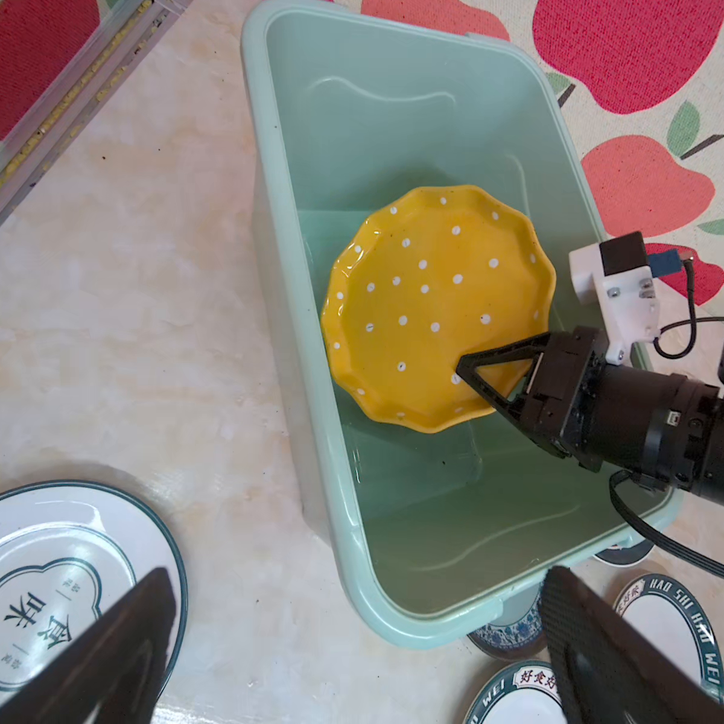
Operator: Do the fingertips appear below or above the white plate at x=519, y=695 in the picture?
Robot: above
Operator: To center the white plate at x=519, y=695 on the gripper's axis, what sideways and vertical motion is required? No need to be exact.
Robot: right: 156 mm, down: 360 mm
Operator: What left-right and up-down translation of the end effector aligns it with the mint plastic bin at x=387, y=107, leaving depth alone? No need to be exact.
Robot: right: 28 mm, up: 109 mm
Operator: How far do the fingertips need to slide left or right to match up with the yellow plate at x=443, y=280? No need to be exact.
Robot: right: 73 mm
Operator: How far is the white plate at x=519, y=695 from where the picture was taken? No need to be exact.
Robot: approximately 388 mm
